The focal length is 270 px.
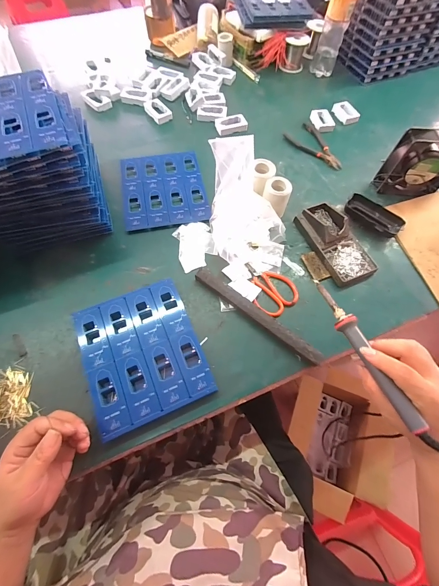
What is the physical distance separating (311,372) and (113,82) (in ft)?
3.532

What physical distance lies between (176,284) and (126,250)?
118 millimetres

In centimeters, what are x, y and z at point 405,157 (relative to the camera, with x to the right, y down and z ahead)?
(35.3, -25.8, 52.2)

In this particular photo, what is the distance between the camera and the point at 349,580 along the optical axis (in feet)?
0.770

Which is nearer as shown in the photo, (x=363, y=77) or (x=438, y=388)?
(x=438, y=388)

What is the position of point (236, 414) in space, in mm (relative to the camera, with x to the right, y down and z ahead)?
(32, 231, 524)

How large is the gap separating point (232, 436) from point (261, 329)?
8.60 inches

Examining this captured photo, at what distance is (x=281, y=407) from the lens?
1.158 m

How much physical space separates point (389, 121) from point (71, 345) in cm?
87.4

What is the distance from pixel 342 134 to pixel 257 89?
0.841ft

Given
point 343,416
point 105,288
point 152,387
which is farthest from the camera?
point 343,416

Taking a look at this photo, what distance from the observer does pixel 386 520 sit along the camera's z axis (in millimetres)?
830

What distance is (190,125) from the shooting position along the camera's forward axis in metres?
0.646

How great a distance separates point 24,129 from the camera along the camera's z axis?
0.347 meters

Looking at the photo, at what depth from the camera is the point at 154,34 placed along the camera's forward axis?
2.549ft

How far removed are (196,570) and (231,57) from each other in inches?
39.78

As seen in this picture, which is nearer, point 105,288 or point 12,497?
point 12,497

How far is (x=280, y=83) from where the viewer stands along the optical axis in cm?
73.8

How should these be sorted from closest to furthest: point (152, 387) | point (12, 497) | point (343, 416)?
1. point (12, 497)
2. point (152, 387)
3. point (343, 416)

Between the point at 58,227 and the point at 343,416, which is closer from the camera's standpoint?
the point at 58,227

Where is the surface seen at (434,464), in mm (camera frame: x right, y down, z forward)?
(247, 197, 316)

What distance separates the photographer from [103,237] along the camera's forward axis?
19.92 inches

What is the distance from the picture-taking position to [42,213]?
0.429 m
